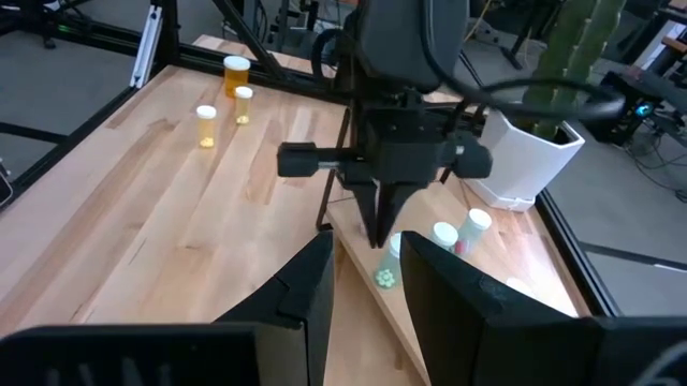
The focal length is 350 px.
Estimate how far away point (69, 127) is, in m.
1.696
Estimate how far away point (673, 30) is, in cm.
310.0
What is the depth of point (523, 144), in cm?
50.0
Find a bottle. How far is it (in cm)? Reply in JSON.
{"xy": [206, 112], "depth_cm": 49.6}
